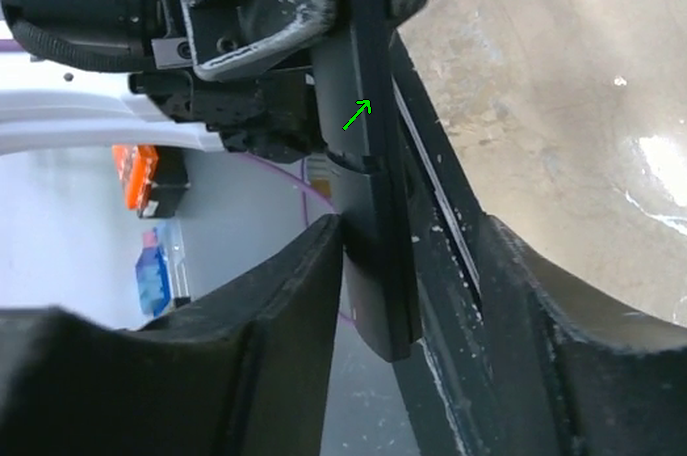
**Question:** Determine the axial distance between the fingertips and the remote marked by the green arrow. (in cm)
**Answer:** about 0.6 centimeters

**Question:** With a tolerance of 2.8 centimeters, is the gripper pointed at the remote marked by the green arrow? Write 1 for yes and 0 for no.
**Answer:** 0

